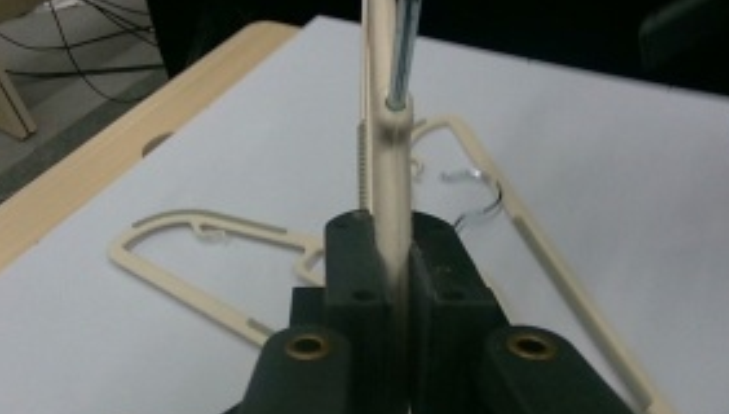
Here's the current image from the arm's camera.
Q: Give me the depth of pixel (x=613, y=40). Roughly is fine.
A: 89 centimetres
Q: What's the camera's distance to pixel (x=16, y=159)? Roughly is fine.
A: 151 centimetres
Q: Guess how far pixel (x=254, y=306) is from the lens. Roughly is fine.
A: 36 centimetres
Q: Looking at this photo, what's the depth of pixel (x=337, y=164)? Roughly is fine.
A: 46 centimetres
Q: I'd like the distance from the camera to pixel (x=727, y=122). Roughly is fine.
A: 47 centimetres
